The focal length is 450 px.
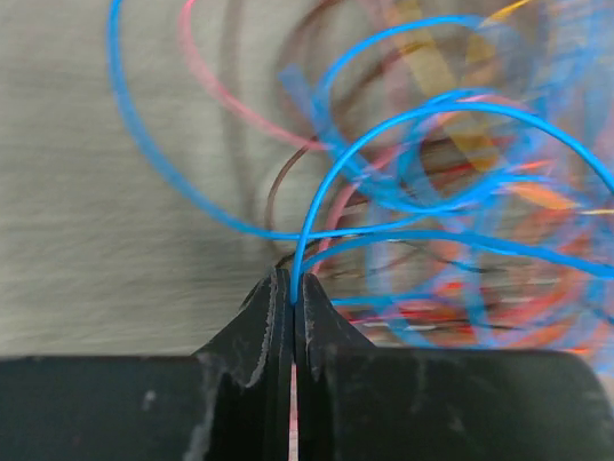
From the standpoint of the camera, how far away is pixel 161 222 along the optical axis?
147 mm

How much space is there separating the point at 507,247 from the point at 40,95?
0.18 metres

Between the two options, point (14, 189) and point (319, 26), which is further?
point (319, 26)

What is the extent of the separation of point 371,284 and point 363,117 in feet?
0.21

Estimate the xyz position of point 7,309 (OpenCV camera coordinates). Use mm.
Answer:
(-90, 24, 133)

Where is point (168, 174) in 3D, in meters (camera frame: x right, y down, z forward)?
(-0.045, -0.018, 0.147)

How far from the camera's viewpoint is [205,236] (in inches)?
6.01

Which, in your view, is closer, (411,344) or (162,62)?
(162,62)

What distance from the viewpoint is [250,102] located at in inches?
6.08

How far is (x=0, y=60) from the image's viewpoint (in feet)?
0.42

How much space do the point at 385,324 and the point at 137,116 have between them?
4.67 inches

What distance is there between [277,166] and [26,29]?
3.38 inches

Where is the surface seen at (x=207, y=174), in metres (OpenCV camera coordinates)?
(-0.034, -0.019, 0.151)

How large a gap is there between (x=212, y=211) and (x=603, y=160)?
18.8 centimetres

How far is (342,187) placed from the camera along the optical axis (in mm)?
166

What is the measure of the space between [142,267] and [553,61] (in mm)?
195

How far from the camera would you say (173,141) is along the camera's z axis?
14.6cm

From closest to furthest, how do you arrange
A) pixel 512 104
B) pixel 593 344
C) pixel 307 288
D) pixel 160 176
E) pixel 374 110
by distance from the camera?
pixel 307 288 → pixel 160 176 → pixel 374 110 → pixel 512 104 → pixel 593 344

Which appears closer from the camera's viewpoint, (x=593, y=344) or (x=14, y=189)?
(x=14, y=189)

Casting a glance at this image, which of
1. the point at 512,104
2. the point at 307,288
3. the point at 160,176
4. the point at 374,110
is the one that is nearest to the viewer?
the point at 307,288

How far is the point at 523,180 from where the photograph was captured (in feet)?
0.64

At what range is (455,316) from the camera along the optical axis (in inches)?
7.46

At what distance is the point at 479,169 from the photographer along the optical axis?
18.6cm
